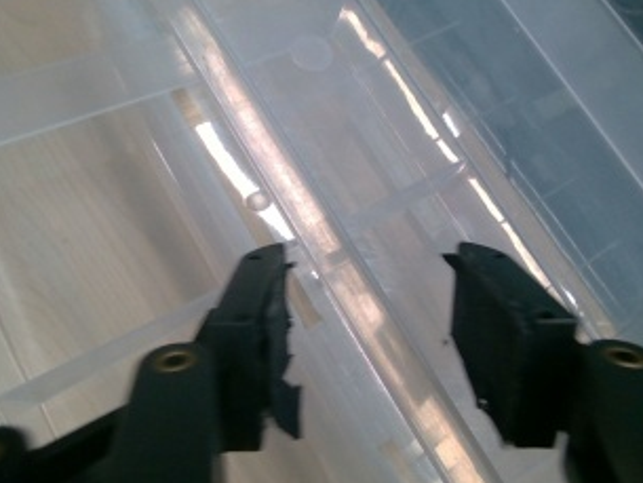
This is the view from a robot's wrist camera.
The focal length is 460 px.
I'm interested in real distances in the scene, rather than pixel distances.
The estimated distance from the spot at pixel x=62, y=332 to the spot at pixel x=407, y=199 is 0.226 meters.
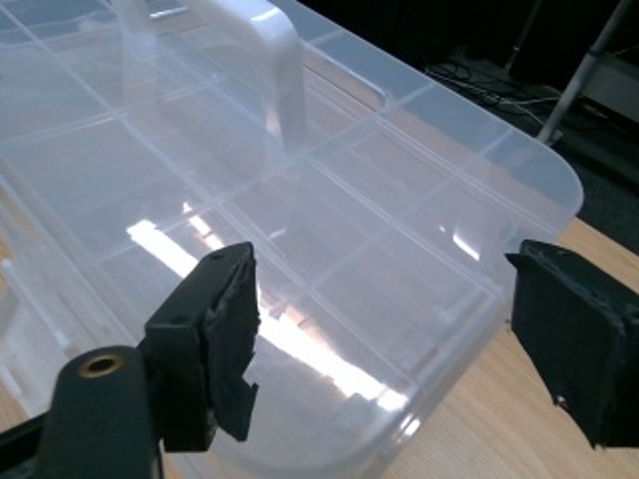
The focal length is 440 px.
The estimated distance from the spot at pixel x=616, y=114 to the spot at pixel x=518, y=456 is 1.900 meters.
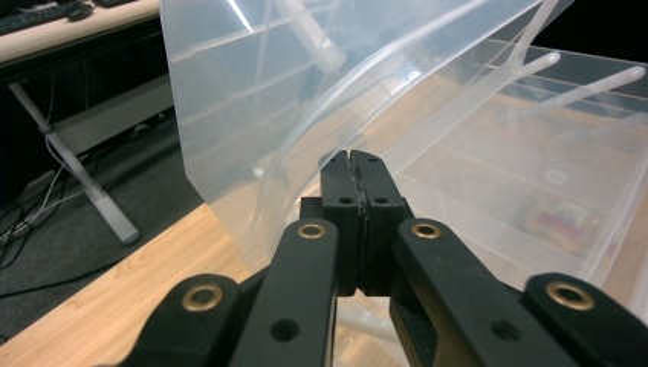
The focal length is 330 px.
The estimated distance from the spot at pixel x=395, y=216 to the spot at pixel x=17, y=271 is 1.669 meters.
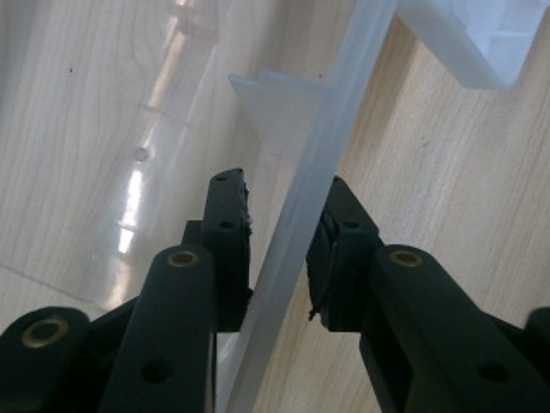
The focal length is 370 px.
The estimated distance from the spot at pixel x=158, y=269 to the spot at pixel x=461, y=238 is 0.131 meters.
